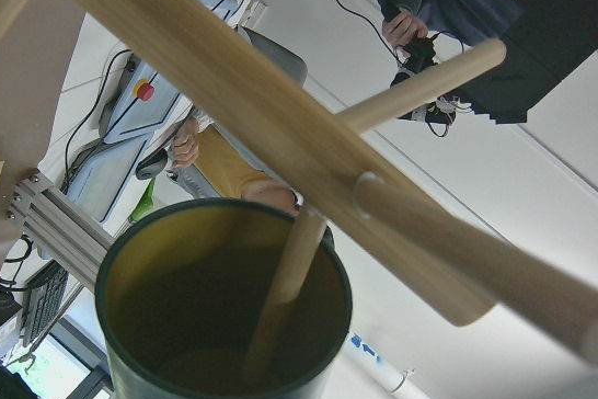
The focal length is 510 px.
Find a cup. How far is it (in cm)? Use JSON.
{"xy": [183, 282], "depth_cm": 20.4}
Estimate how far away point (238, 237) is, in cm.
19.7
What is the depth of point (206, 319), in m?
0.219
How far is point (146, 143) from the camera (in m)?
1.068
